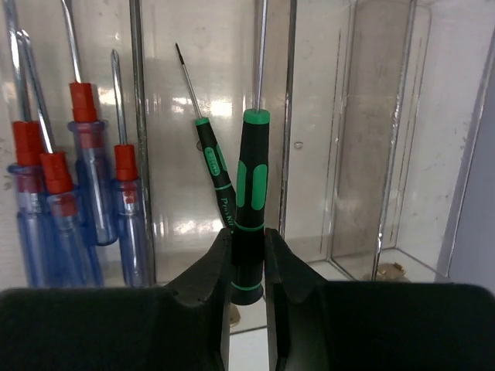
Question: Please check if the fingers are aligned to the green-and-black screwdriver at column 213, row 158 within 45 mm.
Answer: yes

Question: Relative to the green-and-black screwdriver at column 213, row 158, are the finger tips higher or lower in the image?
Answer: lower

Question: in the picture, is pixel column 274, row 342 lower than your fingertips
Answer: yes

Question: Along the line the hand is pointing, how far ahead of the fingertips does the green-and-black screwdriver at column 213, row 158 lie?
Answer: 7.7 cm

